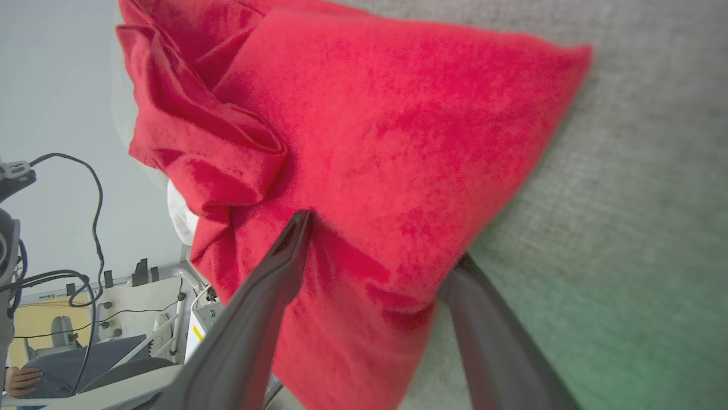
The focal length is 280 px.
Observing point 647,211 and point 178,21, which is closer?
point 647,211

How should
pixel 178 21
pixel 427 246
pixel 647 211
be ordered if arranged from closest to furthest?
pixel 647 211, pixel 427 246, pixel 178 21

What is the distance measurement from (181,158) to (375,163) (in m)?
0.092

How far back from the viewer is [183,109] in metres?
0.112

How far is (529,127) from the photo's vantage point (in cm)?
6.5

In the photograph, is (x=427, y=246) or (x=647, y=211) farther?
(x=427, y=246)

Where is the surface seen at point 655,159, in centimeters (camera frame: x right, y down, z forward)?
(6.1, -0.8, 5.5)

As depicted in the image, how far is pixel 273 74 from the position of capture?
0.368ft

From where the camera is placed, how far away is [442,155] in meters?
0.077

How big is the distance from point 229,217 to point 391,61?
99mm

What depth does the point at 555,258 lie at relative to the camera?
0.226ft

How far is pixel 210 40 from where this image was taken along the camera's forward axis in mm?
140

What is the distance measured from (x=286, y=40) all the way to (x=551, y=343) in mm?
130

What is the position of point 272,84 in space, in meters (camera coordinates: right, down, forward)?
(-0.037, -0.047, 0.114)

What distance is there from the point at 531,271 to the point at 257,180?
0.100 metres

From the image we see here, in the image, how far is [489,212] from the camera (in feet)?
0.247

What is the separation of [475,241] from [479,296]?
18mm

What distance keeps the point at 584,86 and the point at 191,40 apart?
0.168m

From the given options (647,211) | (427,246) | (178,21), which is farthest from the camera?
(178,21)

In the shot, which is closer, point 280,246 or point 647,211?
point 647,211

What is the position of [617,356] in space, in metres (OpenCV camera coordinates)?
(0.062, 0.038, 0.064)

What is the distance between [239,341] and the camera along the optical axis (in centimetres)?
5.9

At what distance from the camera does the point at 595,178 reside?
0.061 m
